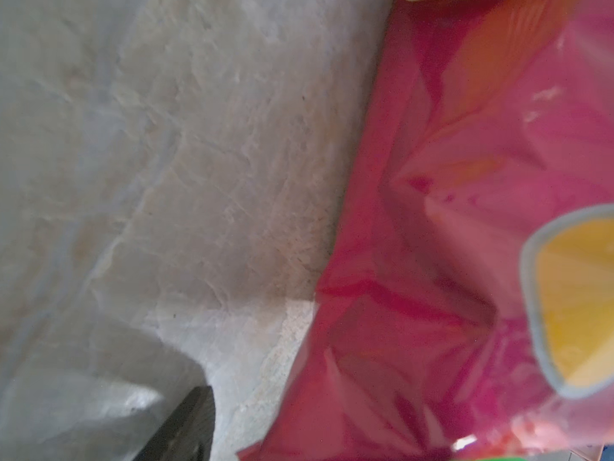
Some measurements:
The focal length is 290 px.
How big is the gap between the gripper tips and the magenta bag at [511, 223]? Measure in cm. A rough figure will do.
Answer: roughly 8 cm
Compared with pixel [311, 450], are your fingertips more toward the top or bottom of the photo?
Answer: top
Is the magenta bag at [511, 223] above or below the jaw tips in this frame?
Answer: above
